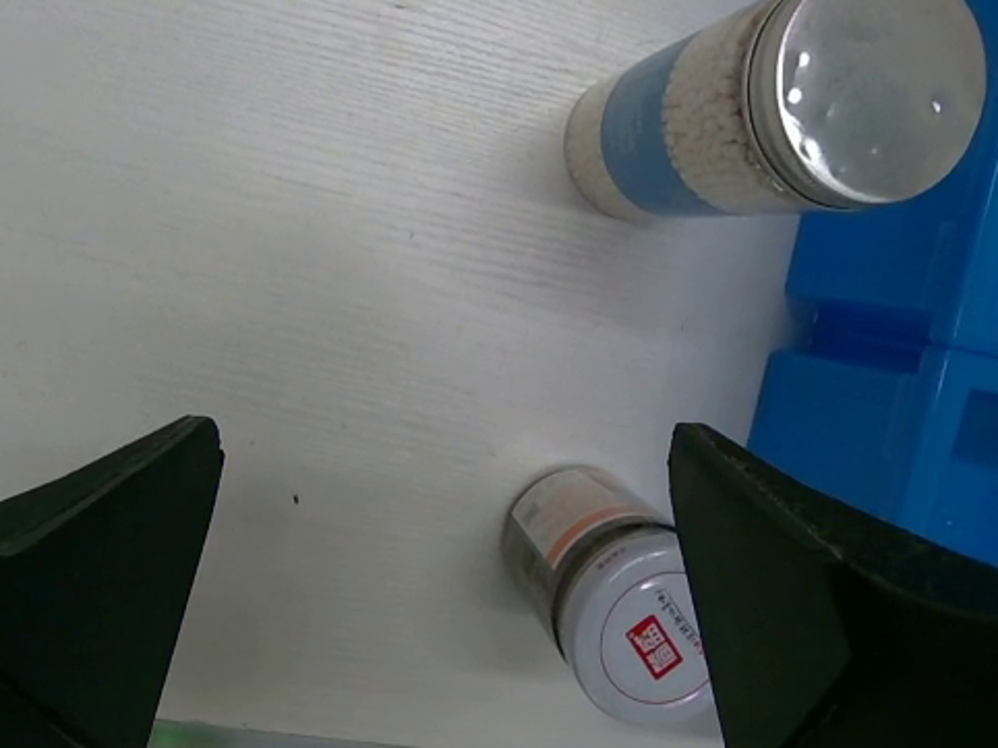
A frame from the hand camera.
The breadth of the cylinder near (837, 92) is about 5.2 cm.
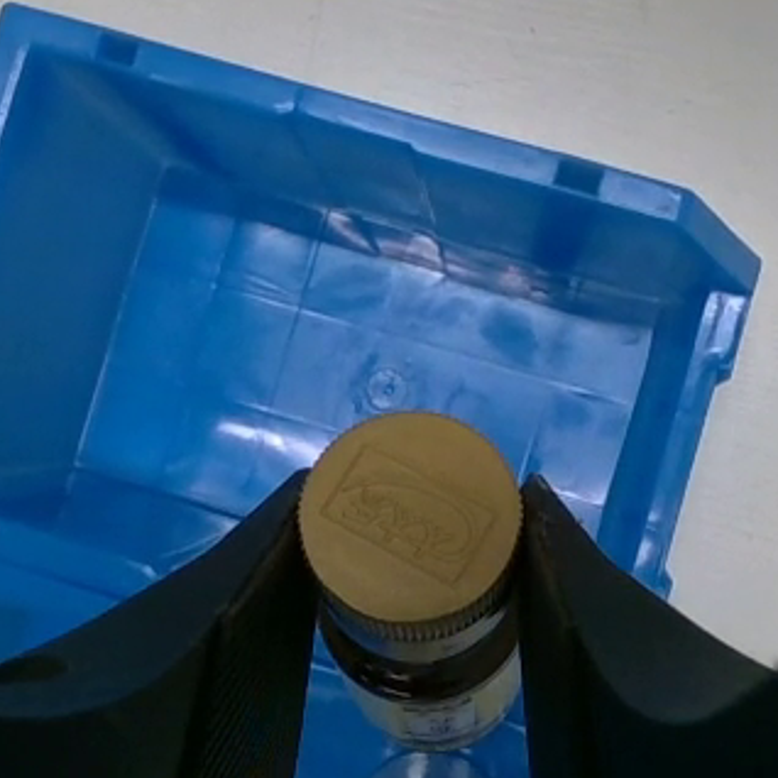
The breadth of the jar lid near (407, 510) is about 2.8 cm.
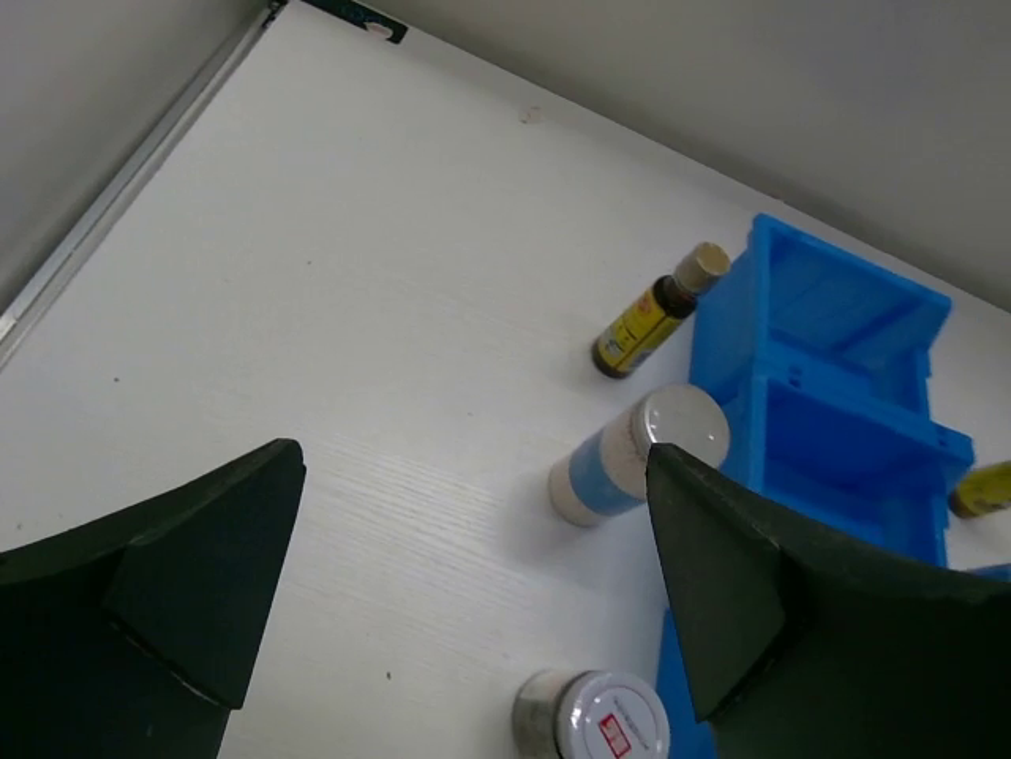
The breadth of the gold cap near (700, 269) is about 3.7 cm.
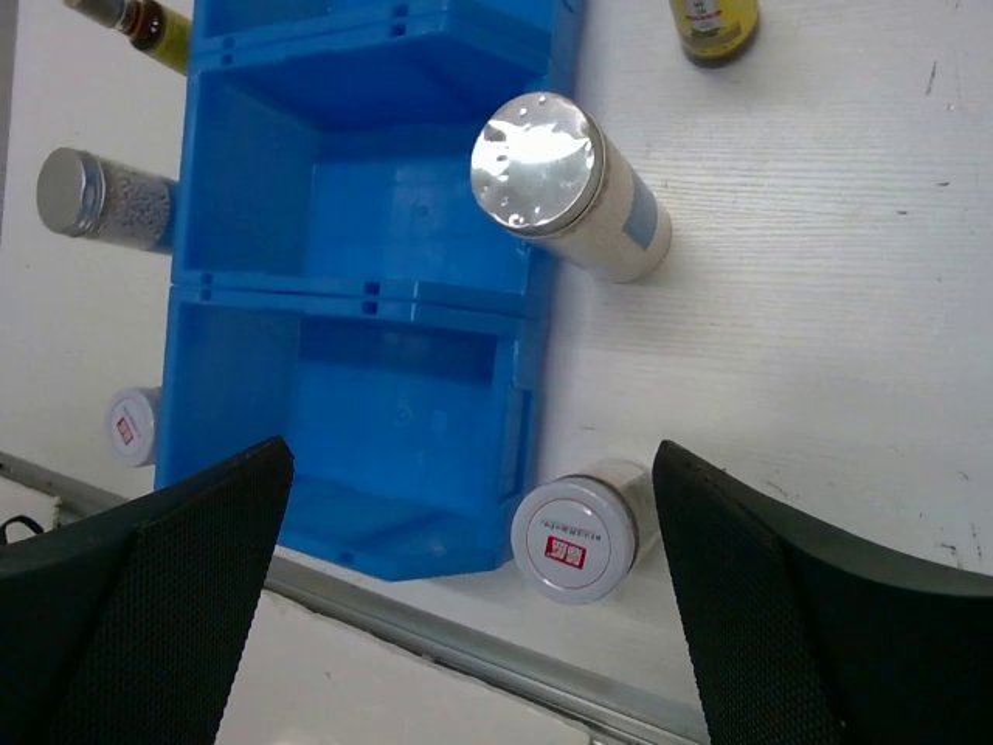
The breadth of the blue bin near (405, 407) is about 15.0 cm.
